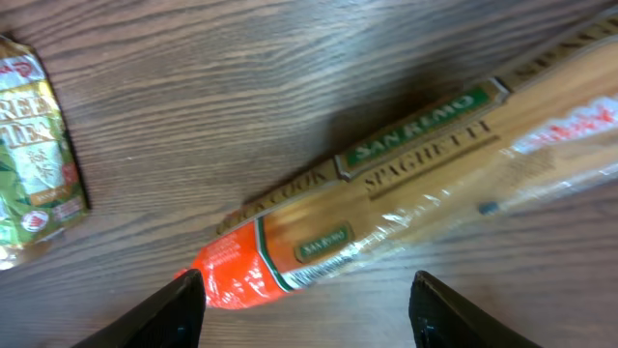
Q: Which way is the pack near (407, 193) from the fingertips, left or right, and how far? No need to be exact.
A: 4 cm right
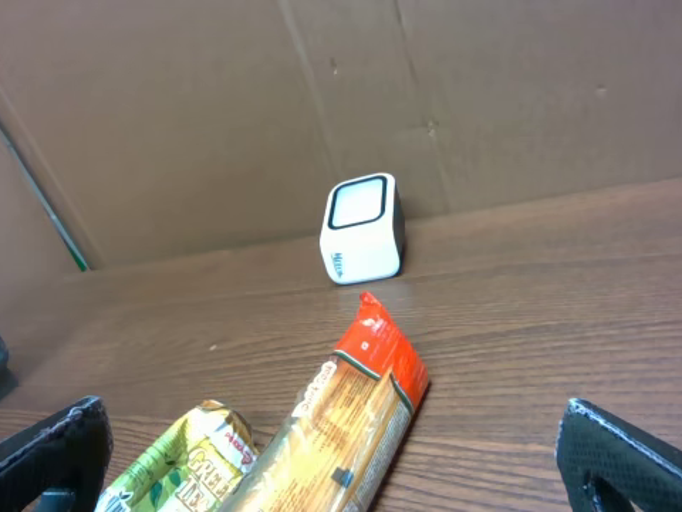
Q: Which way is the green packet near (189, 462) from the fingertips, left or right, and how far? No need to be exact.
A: 10 cm left
